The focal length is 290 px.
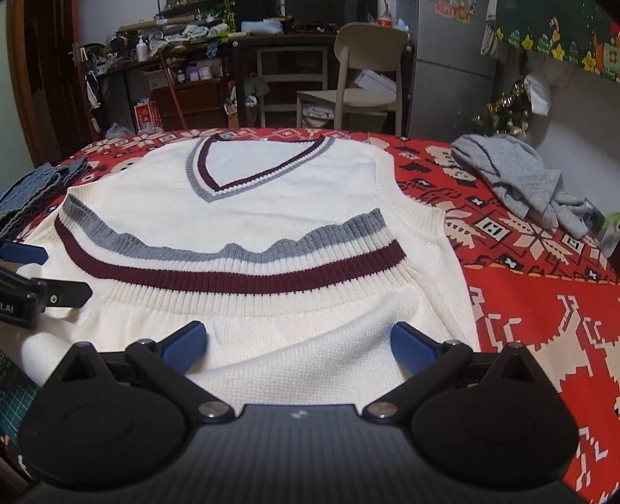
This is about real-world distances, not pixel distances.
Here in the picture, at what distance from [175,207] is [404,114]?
4.891 ft

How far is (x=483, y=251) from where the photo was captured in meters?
0.211

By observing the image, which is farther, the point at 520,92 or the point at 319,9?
the point at 319,9

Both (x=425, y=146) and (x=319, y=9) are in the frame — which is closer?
(x=425, y=146)

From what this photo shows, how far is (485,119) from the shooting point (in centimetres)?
111.0

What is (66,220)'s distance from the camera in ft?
0.760

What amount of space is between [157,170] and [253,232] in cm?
19.9

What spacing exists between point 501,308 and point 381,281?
0.315ft

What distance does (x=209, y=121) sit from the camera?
62.49 inches

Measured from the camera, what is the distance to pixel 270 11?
1245 millimetres

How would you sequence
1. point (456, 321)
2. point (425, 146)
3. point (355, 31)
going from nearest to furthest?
point (456, 321), point (425, 146), point (355, 31)

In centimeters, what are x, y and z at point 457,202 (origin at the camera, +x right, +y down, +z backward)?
(17.0, -5.9, -27.6)

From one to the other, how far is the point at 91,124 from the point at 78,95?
10.98 inches

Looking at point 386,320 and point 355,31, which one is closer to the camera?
point 386,320

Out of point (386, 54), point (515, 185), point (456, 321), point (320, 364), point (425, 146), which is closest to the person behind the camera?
point (320, 364)

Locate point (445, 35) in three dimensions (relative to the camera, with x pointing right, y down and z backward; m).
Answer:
(0.739, -1.128, -0.996)

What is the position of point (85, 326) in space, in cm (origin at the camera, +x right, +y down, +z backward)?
(-14.5, 4.7, -15.0)

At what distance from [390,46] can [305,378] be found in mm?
1142

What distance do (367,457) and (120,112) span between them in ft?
8.606

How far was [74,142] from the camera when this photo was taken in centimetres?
168.9

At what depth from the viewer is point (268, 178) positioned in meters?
0.300

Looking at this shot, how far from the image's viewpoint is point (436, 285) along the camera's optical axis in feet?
0.573

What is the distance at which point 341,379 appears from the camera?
0.427 feet
